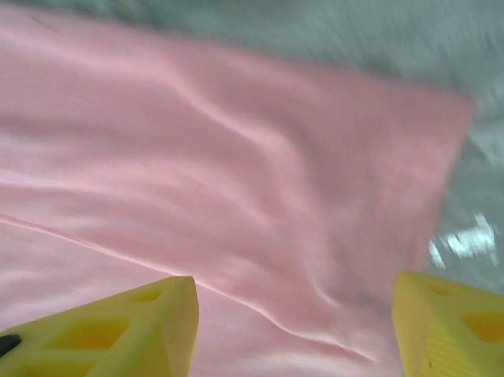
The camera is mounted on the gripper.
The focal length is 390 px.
Operator: Which way must you shift to be aligned with the pink cloth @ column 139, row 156: left or right? Format: JSON
Robot: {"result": "left"}
Operator: How much approach distance remains between the fingertips and the pink cloth? (in centimeters) Format: JSON
Robot: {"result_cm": 8.9}
